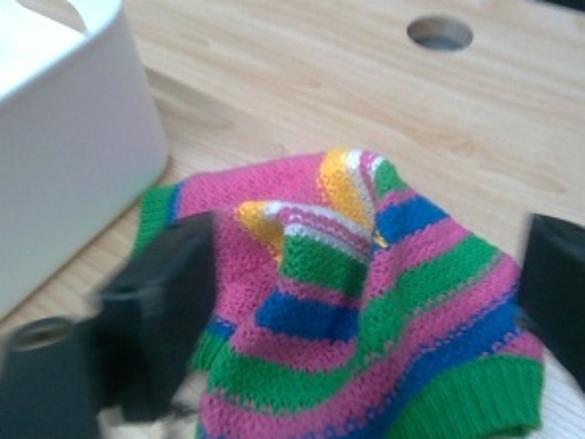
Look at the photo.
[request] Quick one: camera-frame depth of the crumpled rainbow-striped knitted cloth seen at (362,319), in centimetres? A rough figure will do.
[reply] 14 centimetres
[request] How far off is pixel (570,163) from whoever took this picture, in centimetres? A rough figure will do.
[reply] 23 centimetres
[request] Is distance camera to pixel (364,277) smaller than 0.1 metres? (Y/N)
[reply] N
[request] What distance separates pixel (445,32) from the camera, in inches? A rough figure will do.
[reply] 12 inches
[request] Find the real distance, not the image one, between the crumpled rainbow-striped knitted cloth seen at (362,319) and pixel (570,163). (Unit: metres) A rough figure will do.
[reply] 0.18 metres
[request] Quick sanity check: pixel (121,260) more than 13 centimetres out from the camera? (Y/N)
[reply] Y
